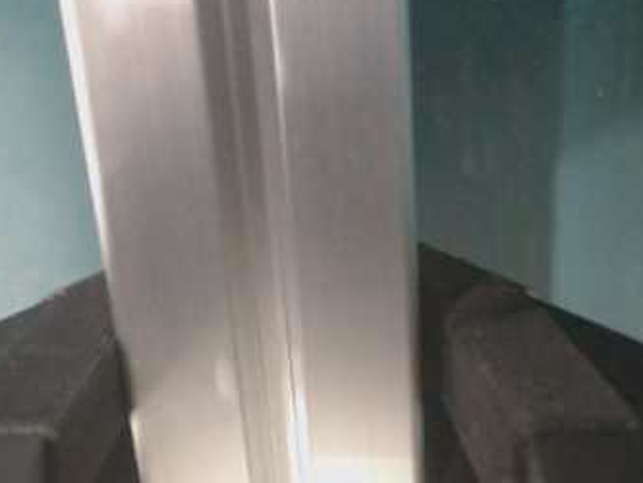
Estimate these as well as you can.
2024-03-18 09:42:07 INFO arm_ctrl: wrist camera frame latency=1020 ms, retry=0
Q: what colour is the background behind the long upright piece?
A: teal, blue-green
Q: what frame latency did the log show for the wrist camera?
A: 1020 ms
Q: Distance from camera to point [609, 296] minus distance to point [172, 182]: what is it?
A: 67 millimeters
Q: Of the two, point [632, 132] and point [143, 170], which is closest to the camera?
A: point [143, 170]
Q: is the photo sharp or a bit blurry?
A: a bit blurry
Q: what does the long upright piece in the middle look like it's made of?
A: brushed metal
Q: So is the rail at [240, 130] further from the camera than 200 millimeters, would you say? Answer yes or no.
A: no
